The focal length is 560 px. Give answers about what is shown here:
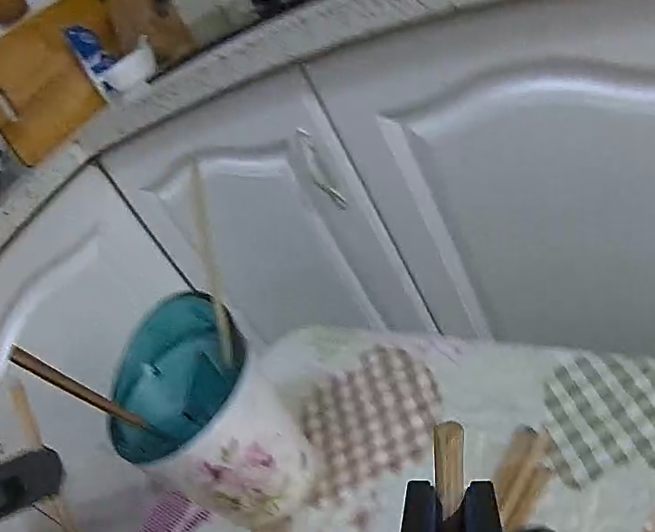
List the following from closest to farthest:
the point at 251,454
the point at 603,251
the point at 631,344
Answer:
the point at 251,454 → the point at 603,251 → the point at 631,344

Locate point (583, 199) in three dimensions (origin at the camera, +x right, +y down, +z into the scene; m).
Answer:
(0.246, -0.072, 0.503)

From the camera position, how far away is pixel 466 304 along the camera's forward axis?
2.268 feet

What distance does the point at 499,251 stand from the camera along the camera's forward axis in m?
0.604

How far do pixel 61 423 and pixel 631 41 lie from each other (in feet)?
2.820

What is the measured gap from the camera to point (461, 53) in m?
0.465

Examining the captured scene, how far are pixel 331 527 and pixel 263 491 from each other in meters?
0.052

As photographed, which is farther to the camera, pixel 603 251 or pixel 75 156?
pixel 75 156

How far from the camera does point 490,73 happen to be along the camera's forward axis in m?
0.466

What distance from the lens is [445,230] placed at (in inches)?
24.55

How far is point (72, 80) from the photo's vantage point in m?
1.061

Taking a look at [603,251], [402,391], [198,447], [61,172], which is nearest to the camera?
[198,447]

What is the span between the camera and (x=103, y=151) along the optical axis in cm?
81.4

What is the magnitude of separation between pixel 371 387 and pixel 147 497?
62.5 cm

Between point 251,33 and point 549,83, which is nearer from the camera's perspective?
point 549,83

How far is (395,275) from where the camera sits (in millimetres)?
715

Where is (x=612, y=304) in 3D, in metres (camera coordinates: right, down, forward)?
(0.319, 0.037, 0.570)

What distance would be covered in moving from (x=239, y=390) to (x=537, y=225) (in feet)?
1.215

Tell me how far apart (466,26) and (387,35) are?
76 mm

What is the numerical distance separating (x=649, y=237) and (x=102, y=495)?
0.851 metres

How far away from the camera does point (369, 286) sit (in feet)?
2.483

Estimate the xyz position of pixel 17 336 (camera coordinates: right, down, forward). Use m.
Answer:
(-0.460, 0.081, 0.726)

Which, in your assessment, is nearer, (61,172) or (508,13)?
(508,13)
